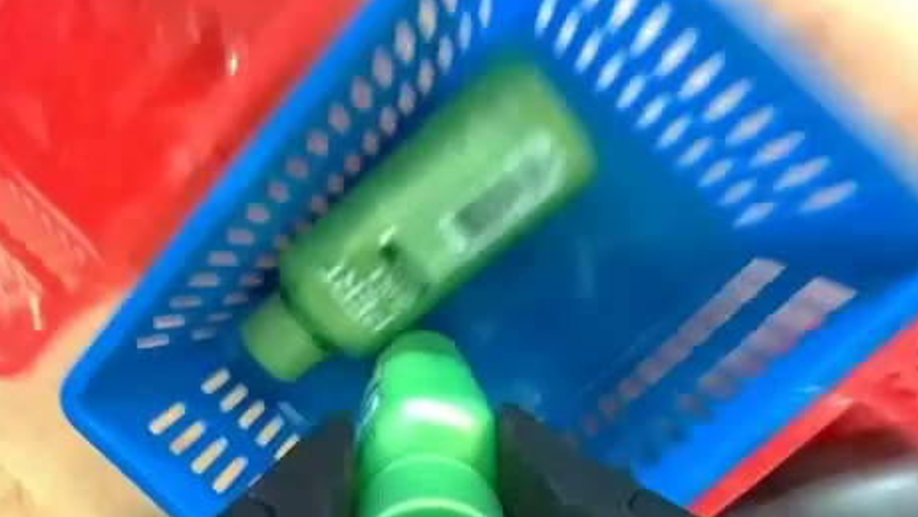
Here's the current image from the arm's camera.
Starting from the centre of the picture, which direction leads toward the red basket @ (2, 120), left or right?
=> Left.
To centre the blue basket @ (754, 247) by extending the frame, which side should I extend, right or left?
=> Right.
